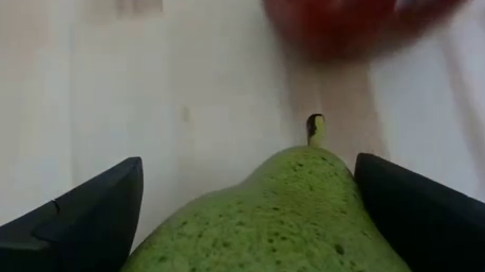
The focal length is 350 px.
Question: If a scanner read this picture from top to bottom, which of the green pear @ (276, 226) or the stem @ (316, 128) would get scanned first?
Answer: the stem

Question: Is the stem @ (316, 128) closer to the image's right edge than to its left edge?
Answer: yes

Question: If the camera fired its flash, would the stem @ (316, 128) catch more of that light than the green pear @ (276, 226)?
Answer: no

